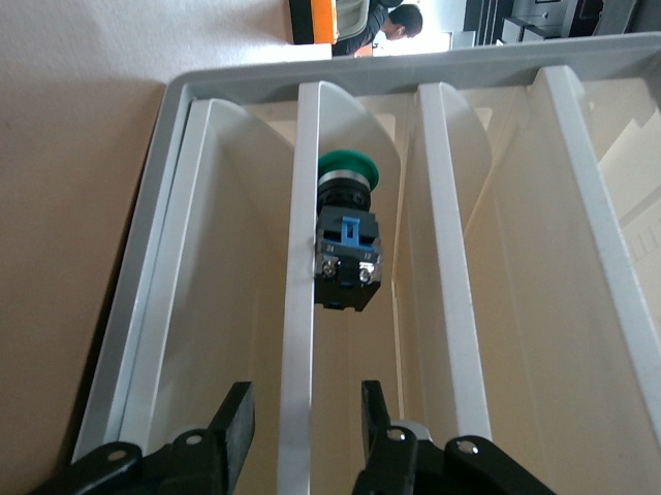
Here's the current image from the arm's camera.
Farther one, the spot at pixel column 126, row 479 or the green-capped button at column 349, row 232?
The green-capped button at column 349, row 232.
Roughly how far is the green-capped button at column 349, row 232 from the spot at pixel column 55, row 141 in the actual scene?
~12 cm.
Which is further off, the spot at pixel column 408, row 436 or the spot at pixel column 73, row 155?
The spot at pixel column 73, row 155.
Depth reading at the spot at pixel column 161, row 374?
~17 cm.
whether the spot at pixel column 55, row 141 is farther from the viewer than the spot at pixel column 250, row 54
No.
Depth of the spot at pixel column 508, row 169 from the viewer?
~27 cm.
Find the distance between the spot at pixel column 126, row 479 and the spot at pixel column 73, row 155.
~12 cm.
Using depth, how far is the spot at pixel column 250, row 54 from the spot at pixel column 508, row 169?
~29 cm.
